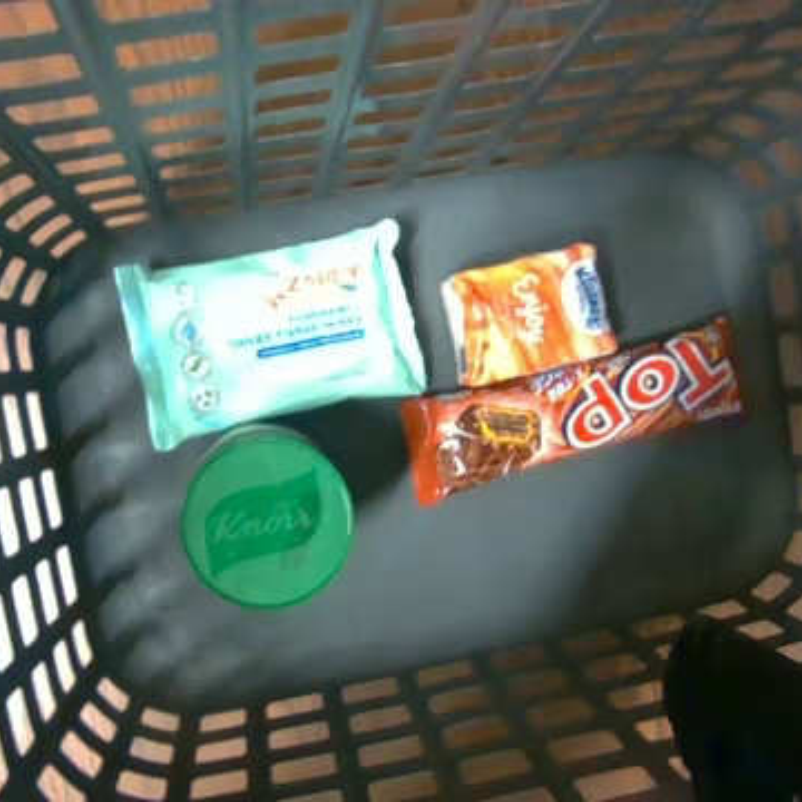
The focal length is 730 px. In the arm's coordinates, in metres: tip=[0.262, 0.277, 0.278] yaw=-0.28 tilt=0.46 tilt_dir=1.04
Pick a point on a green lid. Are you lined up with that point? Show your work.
Green lid: at (270, 500)
Going straight down, the gripper lands at: (255, 486)
Error right in the image: about 0.006 m
Error up in the image: about -0.005 m
Image right, in the arm's axes = (cos(yaw), sin(yaw)) = (cos(-0.28), sin(-0.28)) = (0.961, -0.276)
Image up, in the arm's axes = (-sin(yaw), cos(yaw)) = (0.276, 0.961)
Move = error right * image right + error up * image up = 0.006 * (0.961, -0.276) + (-0.005) * (0.276, 0.961) = (0.004, -0.006) m
Target = tip + move = (0.262, 0.277) + (0.004, -0.006) = (0.266, 0.271) m
Distance to move = sqrt(0.004^2 + (-0.006)^2) = 0.007 m
Lined up (within 0.02 m)? 0.007 < 0.02, so yes
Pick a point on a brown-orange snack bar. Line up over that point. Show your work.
Brown-orange snack bar: at (517, 424)
Going straight down, the gripper lands at: (255, 486)
Error right in the image: about 0.127 m
Error up in the image: about 0.021 m
Image right, in the arm's axes = (cos(yaw), sin(yaw)) = (cos(-0.28), sin(-0.28)) = (0.961, -0.276)
Image up, in the arm's axes = (-sin(yaw), cos(yaw)) = (0.276, 0.961)
Move = error right * image right + error up * image up = 0.127 * (0.961, -0.276) + 0.021 * (0.276, 0.961) = (0.128, -0.015) m
Target = tip + move = (0.262, 0.277) + (0.128, -0.015) = (0.390, 0.262) m
Distance to move = sqrt(0.128^2 + (-0.015)^2) = 0.129 m
Already lined up (within 0.02 m)? 0.129 >= 0.02, so no
